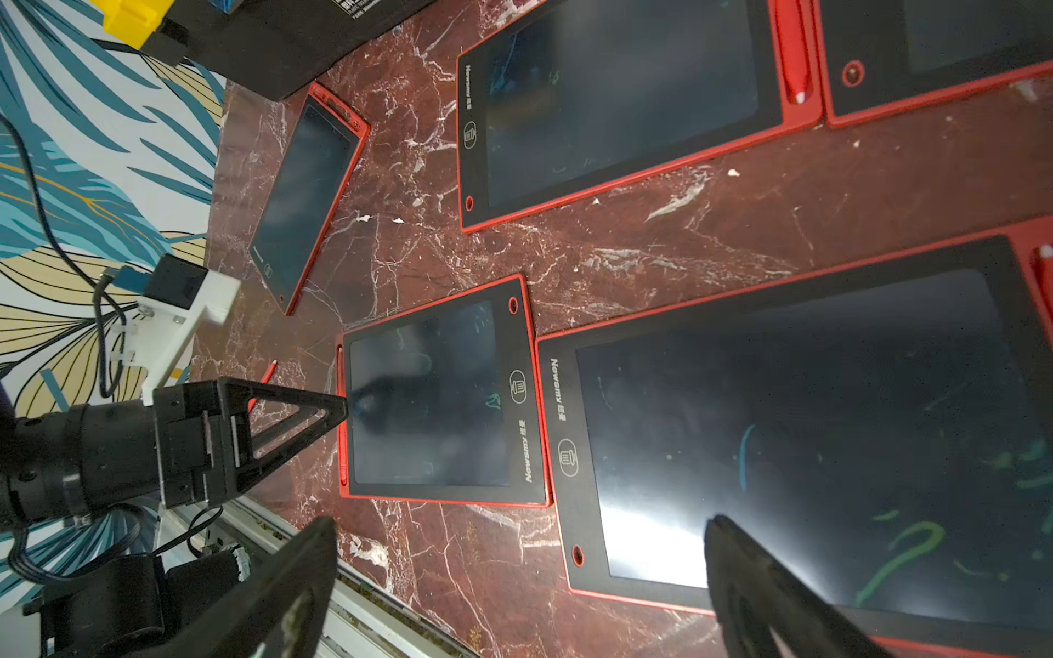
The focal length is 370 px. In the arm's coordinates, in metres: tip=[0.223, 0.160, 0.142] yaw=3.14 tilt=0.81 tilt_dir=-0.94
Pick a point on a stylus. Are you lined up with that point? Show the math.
Stylus: pixel (791, 46)
Spot straight below the gripper: (644, 457)
Error right in the image ≈ 0.083 m
Error up in the image ≈ 0.190 m
Image right, in the arm's axes = (cos(yaw), sin(yaw)) = (cos(3.14), sin(3.14)) = (-1.000, 0.002)
Image up, in the arm's axes = (-sin(yaw), cos(yaw)) = (-0.002, -1.000)
Move = error right * image right + error up * image up = 0.083 * (-1.000, 0.002) + 0.190 * (-0.002, -1.000) = (-0.083, -0.190) m
New position = tip + move = (0.223, 0.160) + (-0.083, -0.190) = (0.140, -0.030) m
Length of the move = sqrt((-0.083)^2 + (-0.190)^2) = 0.207 m
Lined up (within 0.02 m)? 0.207 >= 0.02, so no
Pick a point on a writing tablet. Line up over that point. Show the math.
Writing tablet: pixel (440, 432)
Spot straight below the gripper: (644, 457)
Error right in the image ≈ -0.152 m
Error up in the image ≈ 0.004 m
Image right, in the arm's axes = (cos(yaw), sin(yaw)) = (cos(3.14), sin(3.14)) = (-1.000, 0.002)
Image up, in the arm's axes = (-sin(yaw), cos(yaw)) = (-0.002, -1.000)
Move = error right * image right + error up * image up = -0.152 * (-1.000, 0.002) + 0.004 * (-0.002, -1.000) = (0.152, -0.004) m
New position = tip + move = (0.223, 0.160) + (0.152, -0.004) = (0.375, 0.156) m
Length of the move = sqrt(0.152^2 + (-0.004)^2) = 0.152 m
Already lined up (within 0.02 m)? 0.152 >= 0.02, so no
